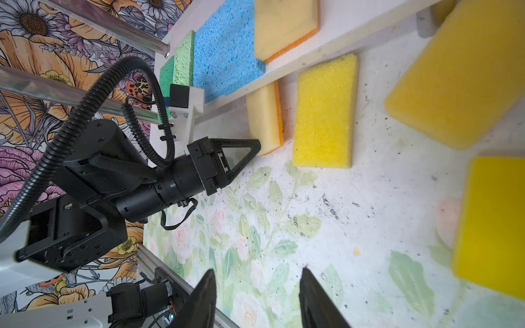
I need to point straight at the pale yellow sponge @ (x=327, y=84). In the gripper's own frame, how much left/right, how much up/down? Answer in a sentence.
It's 86mm to the right and 78mm up in the gripper's frame.
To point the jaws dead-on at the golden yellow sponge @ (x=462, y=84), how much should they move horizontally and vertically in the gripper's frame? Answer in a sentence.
You'd move 156mm to the right and 81mm up.
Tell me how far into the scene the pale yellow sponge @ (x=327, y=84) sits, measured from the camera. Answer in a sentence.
It's roughly 219mm from the lens.
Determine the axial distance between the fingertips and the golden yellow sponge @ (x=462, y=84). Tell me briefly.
89mm.
